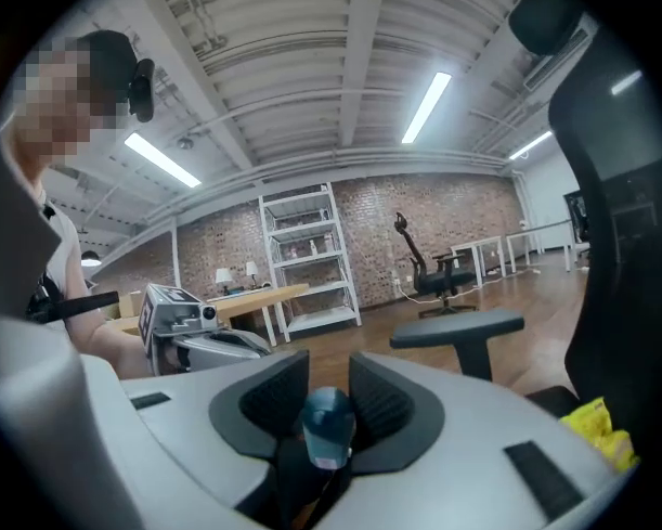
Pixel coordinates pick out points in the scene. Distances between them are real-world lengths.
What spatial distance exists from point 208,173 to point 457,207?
476.6 centimetres

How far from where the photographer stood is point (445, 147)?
8.298 feet

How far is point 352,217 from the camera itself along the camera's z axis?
8.600 feet

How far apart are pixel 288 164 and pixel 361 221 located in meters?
1.481

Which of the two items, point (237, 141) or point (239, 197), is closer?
point (237, 141)

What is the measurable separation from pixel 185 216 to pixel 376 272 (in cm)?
359.8

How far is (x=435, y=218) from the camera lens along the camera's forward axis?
2705mm

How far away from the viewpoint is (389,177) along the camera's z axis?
8.838 ft

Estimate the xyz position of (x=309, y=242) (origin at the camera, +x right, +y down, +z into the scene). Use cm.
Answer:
(-34.5, -36.2, 255.8)

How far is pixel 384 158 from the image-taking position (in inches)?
96.70

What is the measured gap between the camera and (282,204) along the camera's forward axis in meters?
2.085

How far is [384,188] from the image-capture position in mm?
2676

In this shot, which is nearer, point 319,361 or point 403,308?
point 319,361

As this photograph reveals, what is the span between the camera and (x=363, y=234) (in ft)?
8.577

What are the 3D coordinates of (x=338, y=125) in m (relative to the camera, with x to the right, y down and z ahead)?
(0.117, -2.129, 2.037)

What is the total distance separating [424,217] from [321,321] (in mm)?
2523

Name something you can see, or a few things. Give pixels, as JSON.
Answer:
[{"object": "blue cap", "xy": [328, 419]}]
